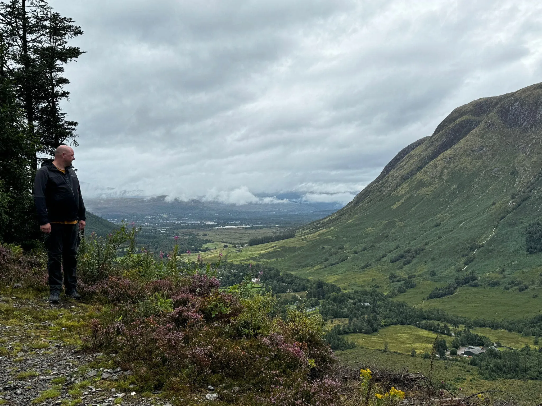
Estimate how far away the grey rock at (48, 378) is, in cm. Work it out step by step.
Edge pixels: (39, 378), (57, 376)
True size ≈ 36.1 cm
Size in pixels = sqrt((57 - 39)^2 + (378 - 376)^2) = 18 px
Focal length ≈ 310 px
Distance = focal length * true size / size in pixels = 310 * 36.1 / 18 = 621.7 cm
